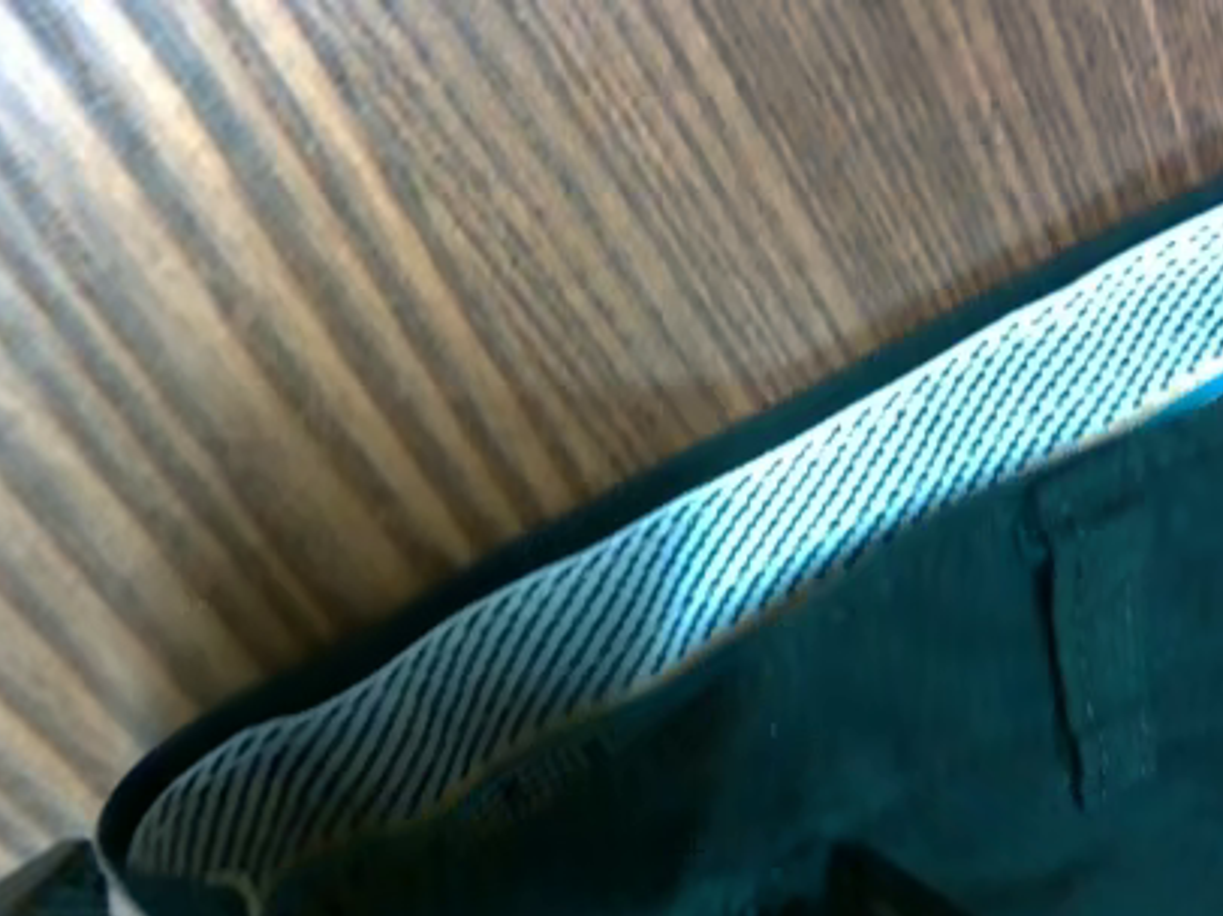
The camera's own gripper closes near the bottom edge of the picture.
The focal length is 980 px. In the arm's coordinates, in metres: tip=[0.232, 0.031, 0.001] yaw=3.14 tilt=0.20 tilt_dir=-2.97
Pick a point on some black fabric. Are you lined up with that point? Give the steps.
Black fabric: at (1088, 703)
Going straight down, the gripper lands at: (443, 817)
Error right in the picture ≈ 0.079 m
Error up in the picture ≈ 0.005 m
Picture right, in the arm's axes = (cos(yaw), sin(yaw)) = (cos(3.14), sin(3.14)) = (-1.000, 0.002)
Picture up, in the arm's axes = (-sin(yaw), cos(yaw)) = (-0.002, -1.000)
Move = error right * picture right + error up * picture up = 0.079 * (-1.000, 0.002) + 0.005 * (-0.002, -1.000) = (-0.079, -0.005) m
Goal = tip + move = (0.232, 0.031) + (-0.079, -0.005) = (0.153, 0.026) m
Length of the move = sqrt((-0.079)^2 + (-0.005)^2) = 0.079 m
Lined up (within 0.02 m)? 0.079 >= 0.02, so no
